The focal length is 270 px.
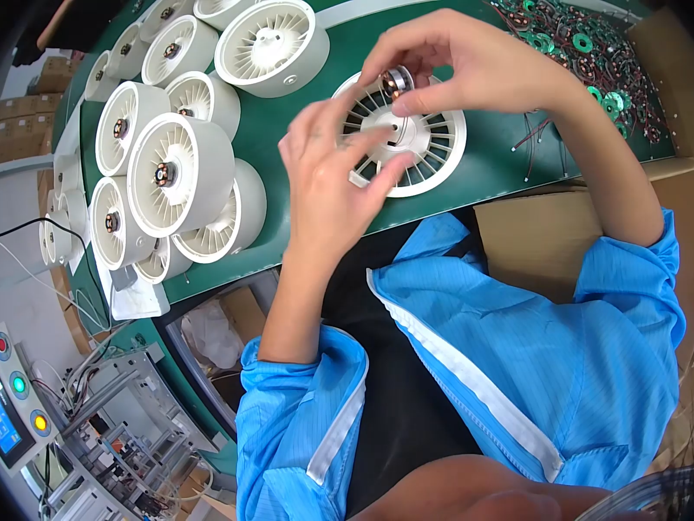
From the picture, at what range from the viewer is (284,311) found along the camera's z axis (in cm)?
28.9

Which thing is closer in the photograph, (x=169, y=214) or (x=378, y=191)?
(x=378, y=191)

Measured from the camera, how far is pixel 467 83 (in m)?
0.129

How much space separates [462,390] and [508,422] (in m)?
0.045

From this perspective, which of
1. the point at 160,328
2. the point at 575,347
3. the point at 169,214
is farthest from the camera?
the point at 160,328

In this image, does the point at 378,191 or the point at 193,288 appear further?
the point at 193,288

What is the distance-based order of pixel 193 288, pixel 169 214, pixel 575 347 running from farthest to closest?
pixel 193 288, pixel 169 214, pixel 575 347

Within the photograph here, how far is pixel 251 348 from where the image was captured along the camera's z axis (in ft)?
1.244

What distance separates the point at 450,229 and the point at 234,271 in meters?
0.359

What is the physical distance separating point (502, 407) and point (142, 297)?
24.07 inches

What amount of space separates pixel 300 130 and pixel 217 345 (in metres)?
0.951

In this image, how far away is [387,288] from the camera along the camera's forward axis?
32.2 centimetres

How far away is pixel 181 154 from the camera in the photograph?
0.799 feet

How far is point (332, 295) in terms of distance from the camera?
1.636ft

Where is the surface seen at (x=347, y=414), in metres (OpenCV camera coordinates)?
(0.000, 0.138, 0.212)

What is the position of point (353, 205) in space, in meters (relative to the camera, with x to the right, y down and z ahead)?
(0.006, -0.046, 0.224)

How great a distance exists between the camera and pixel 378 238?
489 millimetres

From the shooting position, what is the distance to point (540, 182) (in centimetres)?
25.9

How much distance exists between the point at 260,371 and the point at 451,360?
24.5 cm

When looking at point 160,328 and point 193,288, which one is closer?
point 193,288

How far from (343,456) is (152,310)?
467 mm

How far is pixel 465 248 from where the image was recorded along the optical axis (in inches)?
16.69

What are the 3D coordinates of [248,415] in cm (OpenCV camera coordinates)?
(-13.2, 20.4, 29.2)
